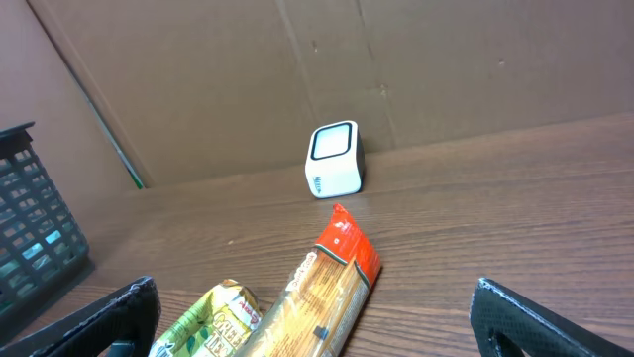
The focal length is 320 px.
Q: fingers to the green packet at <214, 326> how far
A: 0.265 m away.
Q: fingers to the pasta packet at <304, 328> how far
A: 0.194 m away.
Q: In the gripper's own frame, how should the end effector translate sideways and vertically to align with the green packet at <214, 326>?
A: Move the gripper 0.099 m to the left and 0.193 m down.
